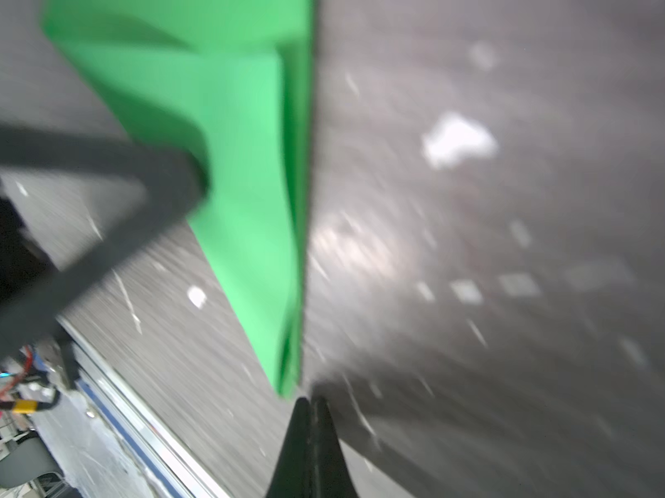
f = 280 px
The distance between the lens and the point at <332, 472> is 6.2 centimetres.
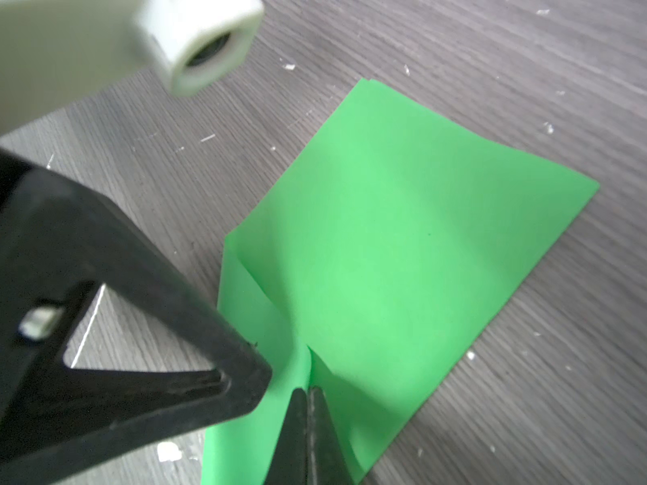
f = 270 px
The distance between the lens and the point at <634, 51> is 10.4 centimetres.
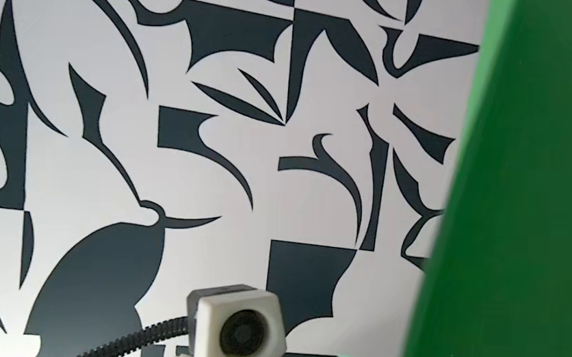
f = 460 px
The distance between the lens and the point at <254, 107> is 72.3 centimetres.
